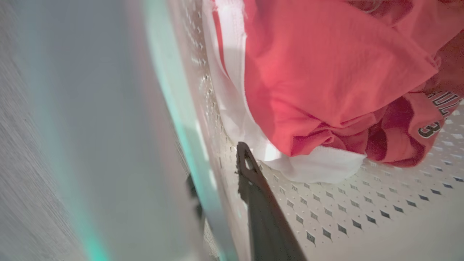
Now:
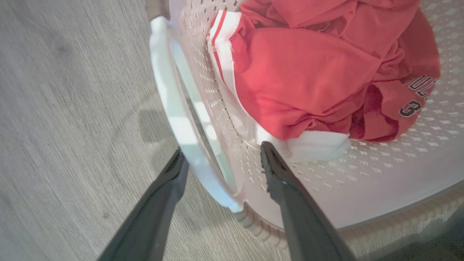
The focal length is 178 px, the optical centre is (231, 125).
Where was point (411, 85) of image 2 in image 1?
moved
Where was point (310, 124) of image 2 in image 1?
moved
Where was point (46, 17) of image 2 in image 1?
out of view
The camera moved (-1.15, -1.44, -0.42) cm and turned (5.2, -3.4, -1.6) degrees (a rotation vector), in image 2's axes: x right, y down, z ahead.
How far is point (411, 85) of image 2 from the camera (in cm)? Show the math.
Same point in image 1: it moved, so can't triangulate
Depth by eye ≈ 20.7 cm
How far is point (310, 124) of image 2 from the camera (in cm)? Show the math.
Same point in image 1: it moved, so can't triangulate
Depth by eye ≈ 19.9 cm
